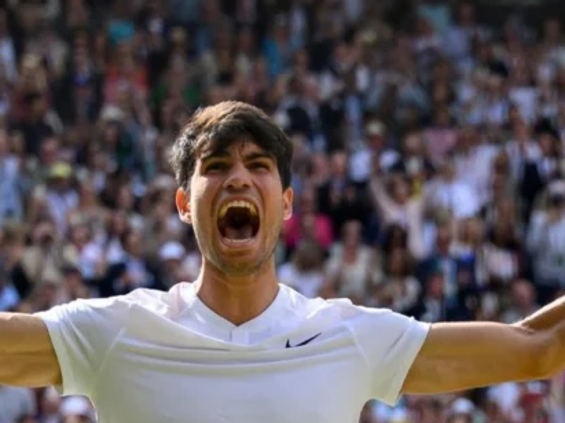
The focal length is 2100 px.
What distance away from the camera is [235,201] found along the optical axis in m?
4.63

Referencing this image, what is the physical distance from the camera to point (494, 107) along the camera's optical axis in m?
17.6

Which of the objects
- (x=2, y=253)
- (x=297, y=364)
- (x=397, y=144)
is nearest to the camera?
(x=297, y=364)

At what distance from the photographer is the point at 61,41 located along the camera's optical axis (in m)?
17.9

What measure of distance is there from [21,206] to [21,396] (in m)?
2.54

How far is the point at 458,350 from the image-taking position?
186 inches

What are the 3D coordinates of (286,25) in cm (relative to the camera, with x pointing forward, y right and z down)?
(1881, 4, -167)

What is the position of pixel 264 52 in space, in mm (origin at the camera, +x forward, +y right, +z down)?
(18479, -157, -1397)

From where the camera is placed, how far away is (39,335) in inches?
182

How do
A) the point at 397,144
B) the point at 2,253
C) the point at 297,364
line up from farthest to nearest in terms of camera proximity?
the point at 397,144, the point at 2,253, the point at 297,364

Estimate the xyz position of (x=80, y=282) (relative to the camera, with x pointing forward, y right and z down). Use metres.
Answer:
(14.05, -1.35, 0.47)

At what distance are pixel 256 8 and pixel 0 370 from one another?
14.8m

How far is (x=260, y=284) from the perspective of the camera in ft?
15.6

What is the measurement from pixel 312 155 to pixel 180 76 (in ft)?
6.28

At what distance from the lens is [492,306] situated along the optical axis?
49.5 feet

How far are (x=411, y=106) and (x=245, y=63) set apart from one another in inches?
58.0

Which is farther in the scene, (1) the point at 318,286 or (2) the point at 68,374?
(1) the point at 318,286

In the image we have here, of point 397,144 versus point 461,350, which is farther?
point 397,144

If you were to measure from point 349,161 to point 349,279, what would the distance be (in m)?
1.80

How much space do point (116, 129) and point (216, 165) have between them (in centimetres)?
1175

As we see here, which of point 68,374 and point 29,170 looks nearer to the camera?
point 68,374

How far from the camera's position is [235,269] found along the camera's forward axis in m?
4.69

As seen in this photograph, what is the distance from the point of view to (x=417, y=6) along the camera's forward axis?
19778 mm
